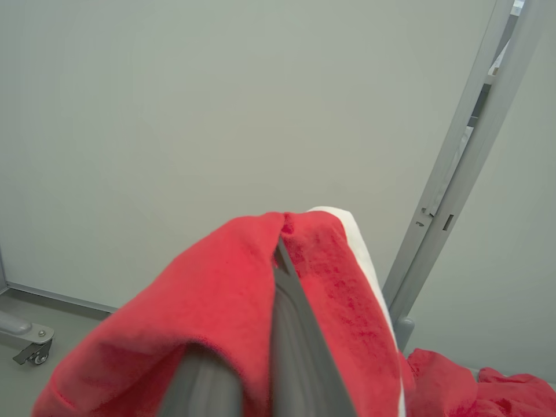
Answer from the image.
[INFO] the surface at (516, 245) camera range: 613 millimetres
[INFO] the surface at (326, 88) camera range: 507 millimetres
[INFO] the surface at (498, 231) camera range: 605 millimetres
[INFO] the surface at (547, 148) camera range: 534 millimetres
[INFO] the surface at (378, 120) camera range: 531 millimetres
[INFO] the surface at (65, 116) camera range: 528 millimetres
